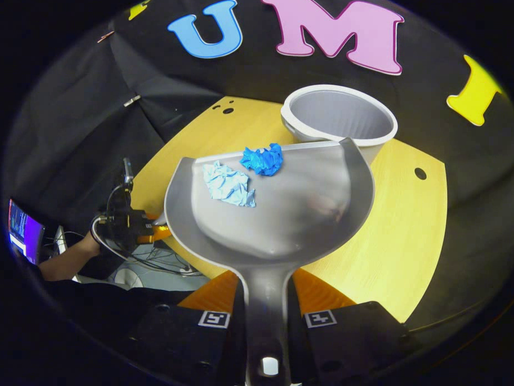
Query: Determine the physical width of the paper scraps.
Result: 4.6 cm
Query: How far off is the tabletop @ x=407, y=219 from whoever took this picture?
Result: 33.8 cm
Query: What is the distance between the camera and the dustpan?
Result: 17.4 cm
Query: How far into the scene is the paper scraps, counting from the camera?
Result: 19.0 cm
